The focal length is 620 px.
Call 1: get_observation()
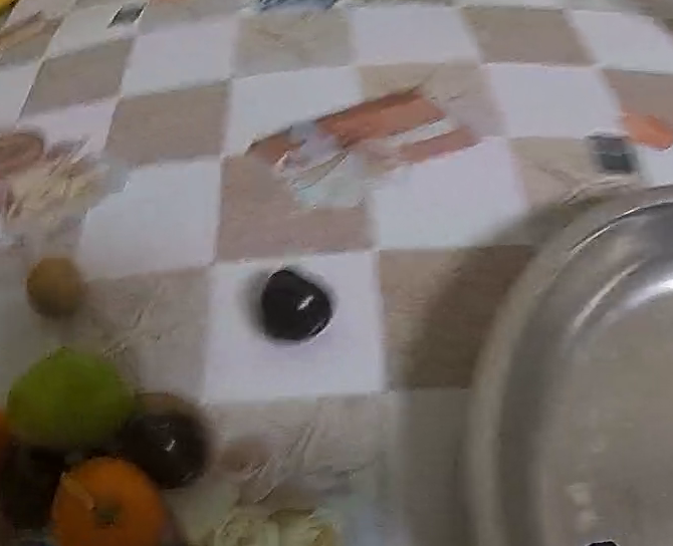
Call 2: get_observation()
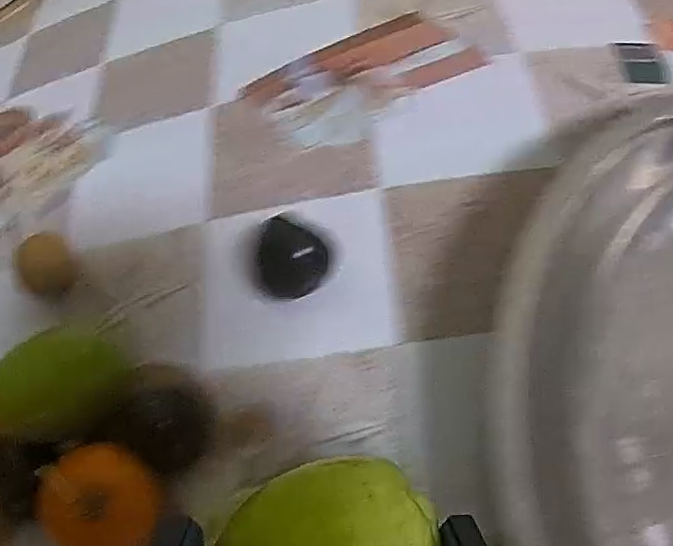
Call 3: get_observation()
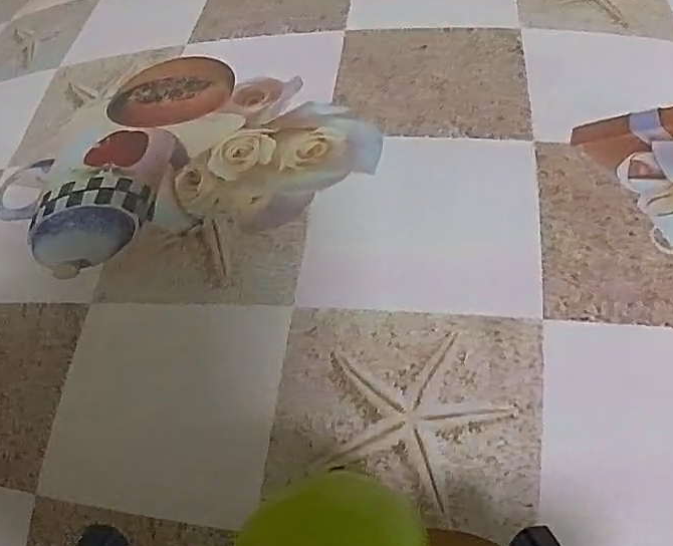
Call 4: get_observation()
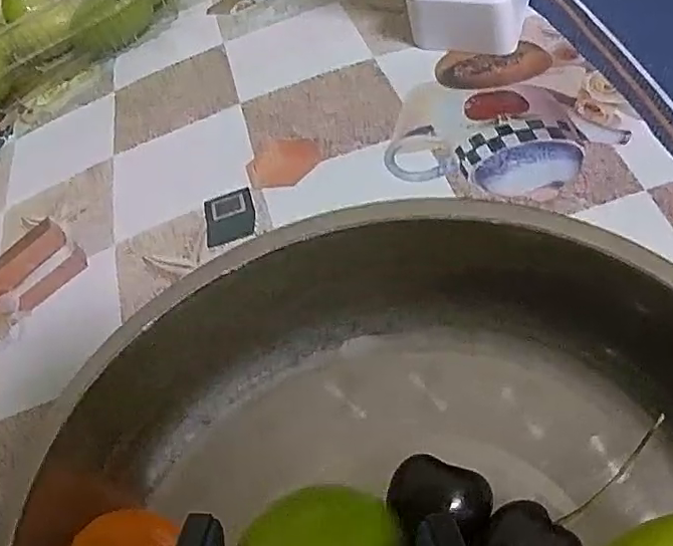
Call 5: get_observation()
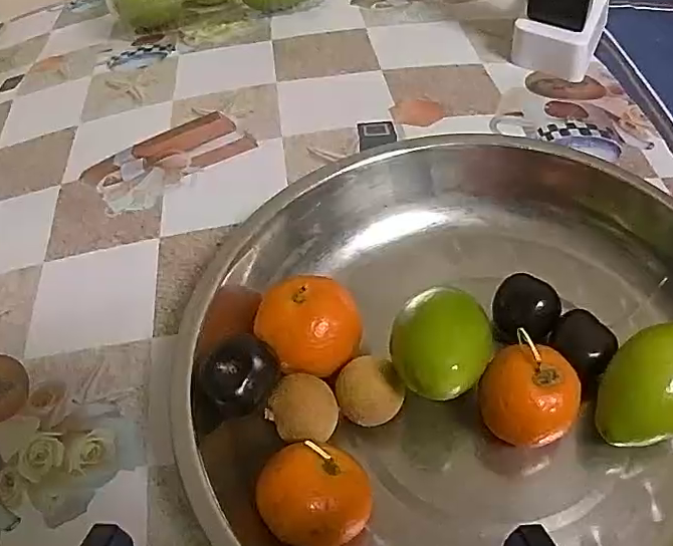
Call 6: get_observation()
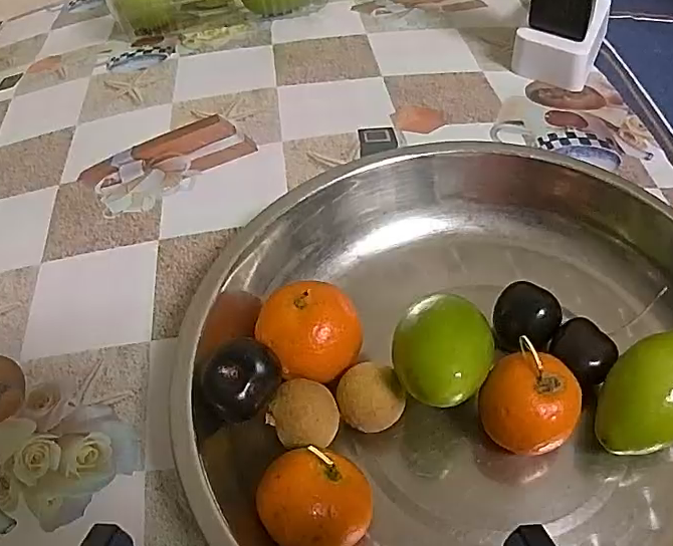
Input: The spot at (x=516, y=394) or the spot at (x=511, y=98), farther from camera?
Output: spot at (x=511, y=98)
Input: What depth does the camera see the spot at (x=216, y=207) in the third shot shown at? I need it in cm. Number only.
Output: 19.4
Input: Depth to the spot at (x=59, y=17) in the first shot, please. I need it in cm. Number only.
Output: 40.0
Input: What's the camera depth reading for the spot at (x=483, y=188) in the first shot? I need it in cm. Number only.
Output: 26.7
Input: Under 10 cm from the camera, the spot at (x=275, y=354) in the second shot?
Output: no
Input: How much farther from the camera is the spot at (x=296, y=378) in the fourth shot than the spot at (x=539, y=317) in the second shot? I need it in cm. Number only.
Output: 3.2
